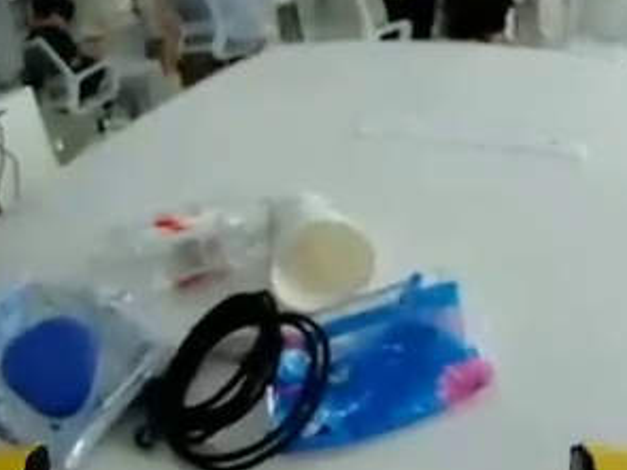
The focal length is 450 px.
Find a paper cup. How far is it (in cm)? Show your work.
Position in the image: (324, 252)
Opposite edges: (275, 253), (375, 253)
Size in pixels = 375 − 275 = 100 px
Physical size ≈ 6.6 cm
Depth = focal length × physical size / size in pixels = 450 × 6.6 / 100 = 29.7 cm
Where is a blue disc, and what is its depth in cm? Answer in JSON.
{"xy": [49, 364], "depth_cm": 28.3}
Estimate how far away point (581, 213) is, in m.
0.356
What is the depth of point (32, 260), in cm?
42.9
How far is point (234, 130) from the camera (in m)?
0.627
